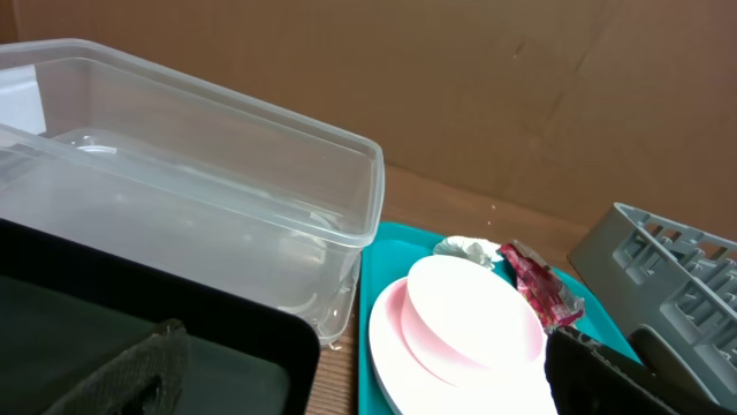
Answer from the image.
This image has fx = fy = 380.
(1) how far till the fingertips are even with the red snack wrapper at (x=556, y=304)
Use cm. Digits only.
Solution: 23.0
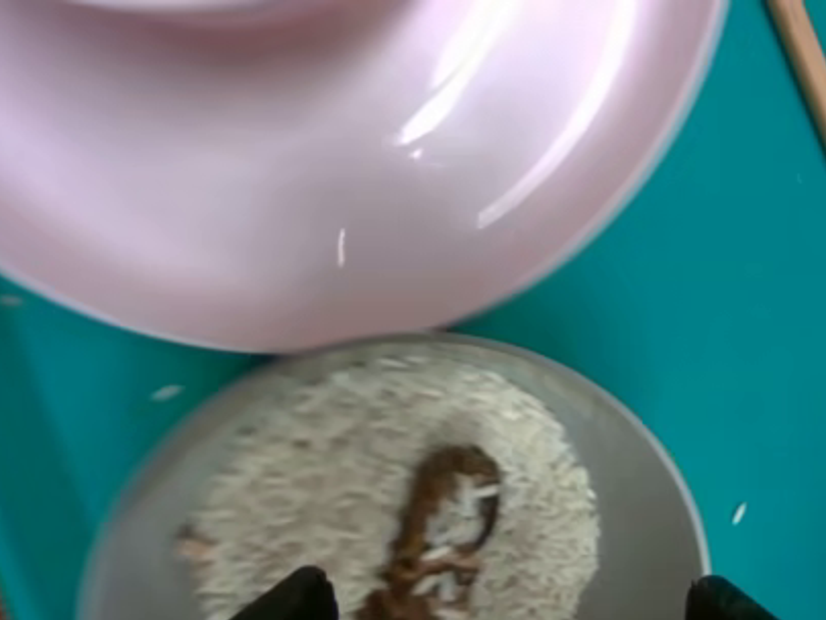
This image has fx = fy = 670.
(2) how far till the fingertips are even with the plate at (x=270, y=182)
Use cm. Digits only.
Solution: 7.7
